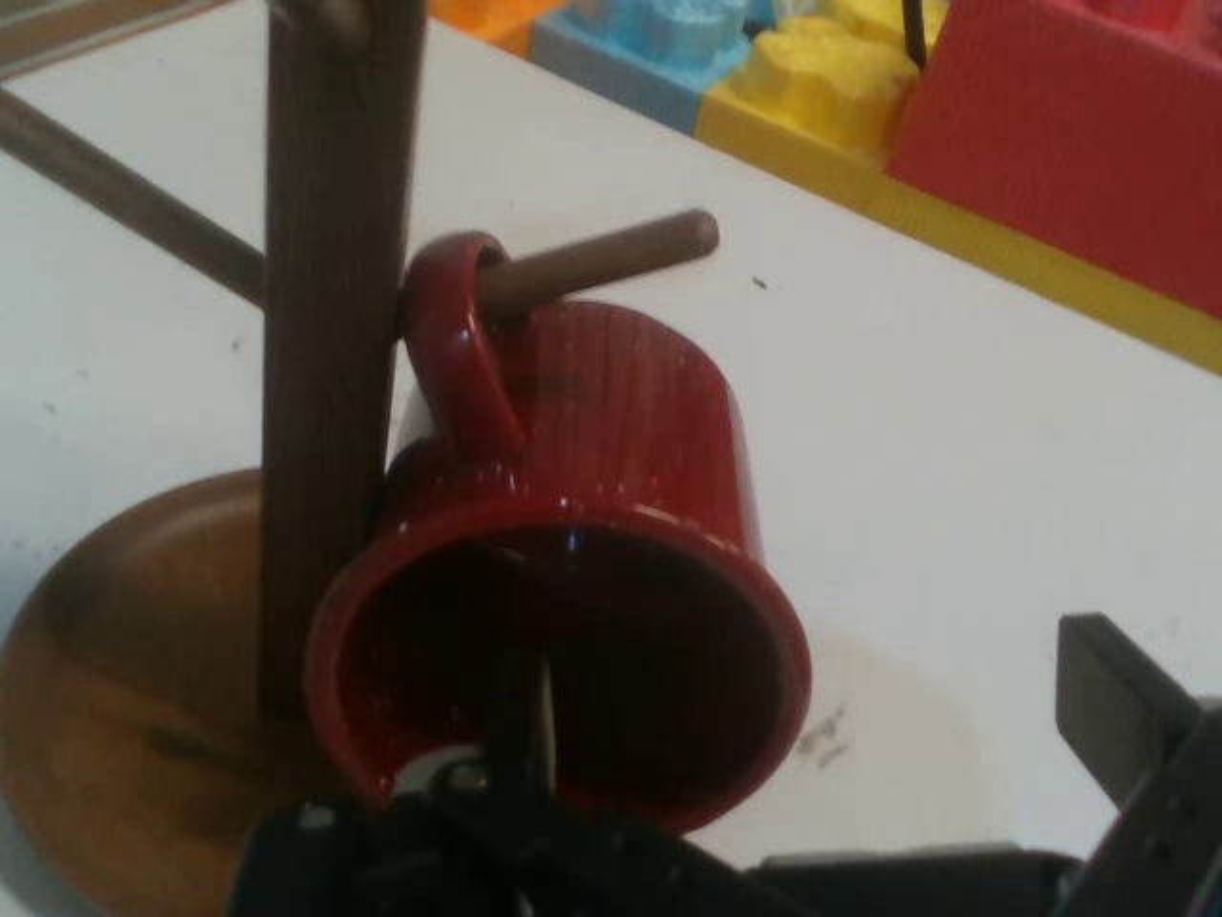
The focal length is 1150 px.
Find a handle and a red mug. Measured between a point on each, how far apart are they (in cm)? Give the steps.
Handle: at (451, 354), depth: about 21.7 cm
Red mug: at (569, 511), depth: about 20.6 cm
Gap across the image: about 3.7 cm
Depth gap = 21.7 - 20.6 = 1.1 cm
Distance = sqrt(gap across the image^2 + depth gap^2) = sqrt(3.7^2 + 1.1^2) = 3.9 cm
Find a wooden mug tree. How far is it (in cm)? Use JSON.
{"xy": [155, 730], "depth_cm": 28.5}
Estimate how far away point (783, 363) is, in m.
0.478
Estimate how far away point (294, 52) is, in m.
0.177
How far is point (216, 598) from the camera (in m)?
0.315
